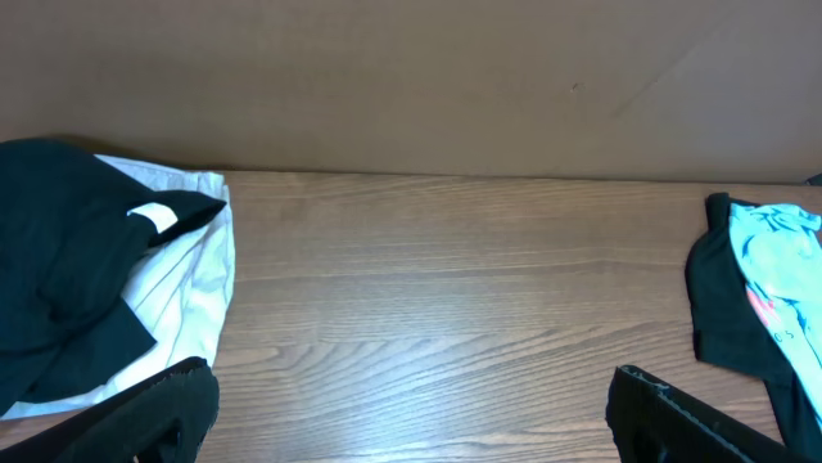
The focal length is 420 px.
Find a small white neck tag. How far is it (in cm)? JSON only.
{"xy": [156, 215], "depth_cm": 38.3}
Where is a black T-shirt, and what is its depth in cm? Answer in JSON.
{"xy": [64, 283], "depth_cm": 34.1}
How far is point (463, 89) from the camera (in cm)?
47.7
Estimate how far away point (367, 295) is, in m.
0.547
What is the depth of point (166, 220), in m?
0.389
